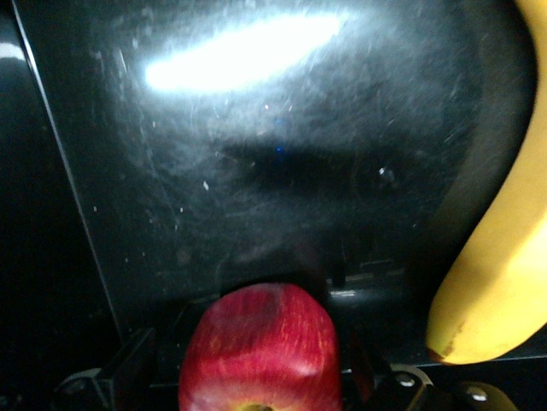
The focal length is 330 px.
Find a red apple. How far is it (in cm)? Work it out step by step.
Location: (256, 343)
Edge pixels: (188, 346), (338, 346)
Size in the image = 338 - 188 = 150 px
Real size ≈ 5.8 cm
Depth = focal length × real size / size in the image = 330 × 5.8 / 150 = 12.8 cm
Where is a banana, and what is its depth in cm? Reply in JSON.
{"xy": [504, 282], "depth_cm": 13.1}
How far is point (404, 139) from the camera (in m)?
0.148
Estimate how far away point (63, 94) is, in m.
0.147
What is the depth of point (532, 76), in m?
0.138
